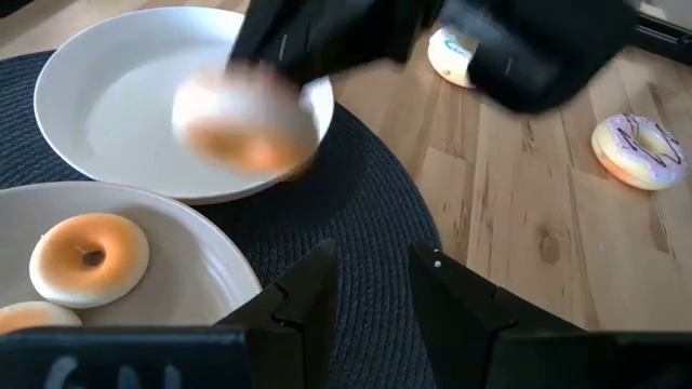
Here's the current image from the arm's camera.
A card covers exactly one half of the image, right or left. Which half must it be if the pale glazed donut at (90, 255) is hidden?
Left
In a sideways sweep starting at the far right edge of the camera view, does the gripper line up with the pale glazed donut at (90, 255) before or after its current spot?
After
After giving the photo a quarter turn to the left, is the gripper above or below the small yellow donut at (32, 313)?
Above
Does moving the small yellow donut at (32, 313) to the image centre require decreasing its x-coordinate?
No
